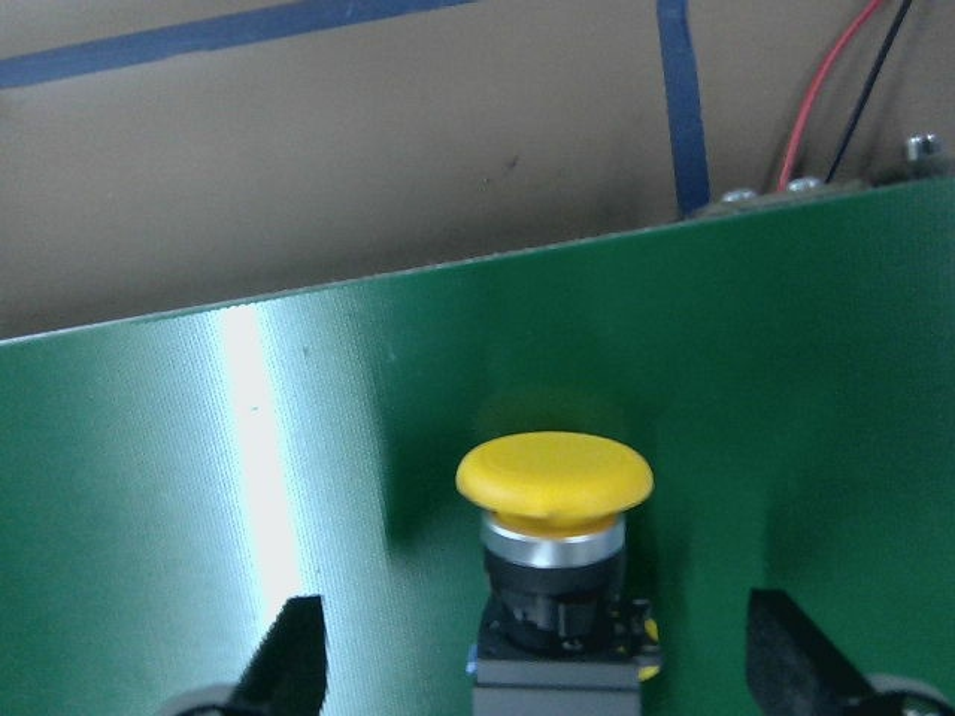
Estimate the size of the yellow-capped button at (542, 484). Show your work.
True size ≈ 4.2 cm
Endpoints: (457, 484), (652, 484)
Size in pixels = 652 − 457 = 195 px
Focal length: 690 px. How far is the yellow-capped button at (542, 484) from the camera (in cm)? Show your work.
Depth = focal length × true size ÷ size in pixels = 690 × 4.2 ÷ 195 = 14.9 cm
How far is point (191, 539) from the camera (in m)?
0.172
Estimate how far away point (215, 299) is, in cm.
23.4
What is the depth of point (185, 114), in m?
0.229
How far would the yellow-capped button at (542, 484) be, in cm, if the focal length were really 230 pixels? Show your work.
Depth = focal length × true size ÷ size in pixels = 230 × 4.2 ÷ 195 = 5.0 cm
